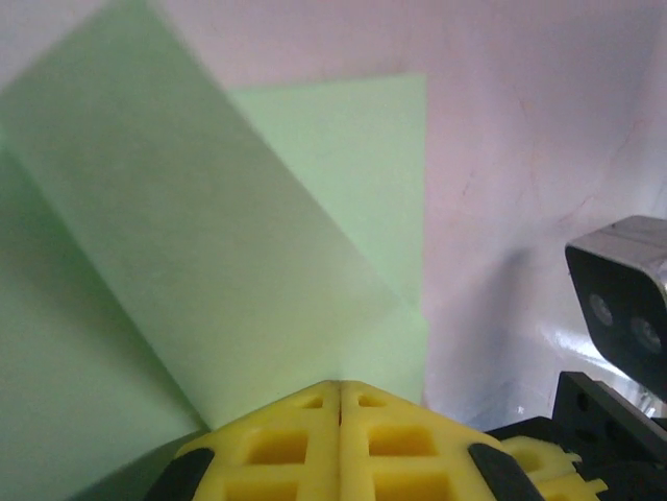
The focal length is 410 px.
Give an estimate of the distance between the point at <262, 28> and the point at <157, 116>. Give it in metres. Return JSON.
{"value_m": 0.021}
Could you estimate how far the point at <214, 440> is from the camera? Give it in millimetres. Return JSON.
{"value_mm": 66}
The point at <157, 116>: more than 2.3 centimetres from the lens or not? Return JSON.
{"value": true}
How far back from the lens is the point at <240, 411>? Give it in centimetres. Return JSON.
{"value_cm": 7.7}
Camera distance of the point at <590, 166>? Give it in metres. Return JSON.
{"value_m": 0.171}
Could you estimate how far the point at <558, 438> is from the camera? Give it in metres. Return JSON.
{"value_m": 0.130}
